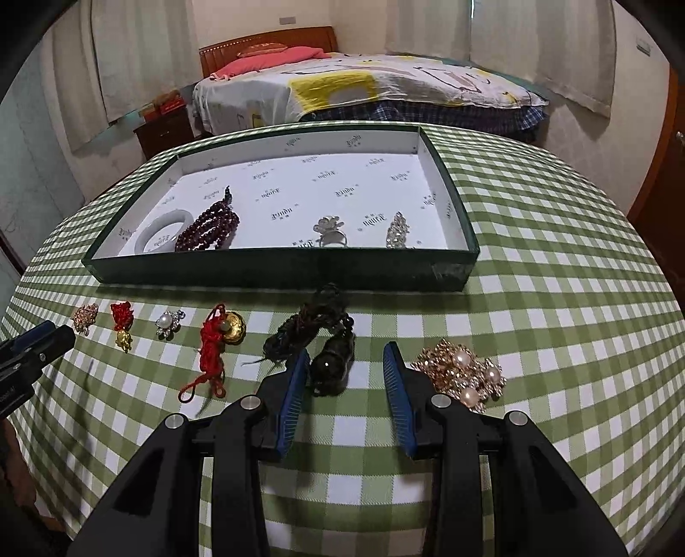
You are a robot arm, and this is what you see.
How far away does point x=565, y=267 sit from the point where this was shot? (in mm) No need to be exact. 159mm.
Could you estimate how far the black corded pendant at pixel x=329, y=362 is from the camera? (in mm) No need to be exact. 116mm.
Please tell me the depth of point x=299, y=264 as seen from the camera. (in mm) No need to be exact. 140mm.
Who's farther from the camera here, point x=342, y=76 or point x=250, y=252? Point x=342, y=76.
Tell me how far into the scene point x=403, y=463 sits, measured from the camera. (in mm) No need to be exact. 96mm.
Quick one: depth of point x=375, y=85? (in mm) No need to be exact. 490mm.
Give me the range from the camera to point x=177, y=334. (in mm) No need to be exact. 143mm.
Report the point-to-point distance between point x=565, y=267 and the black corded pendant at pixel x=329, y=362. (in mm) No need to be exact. 198mm.
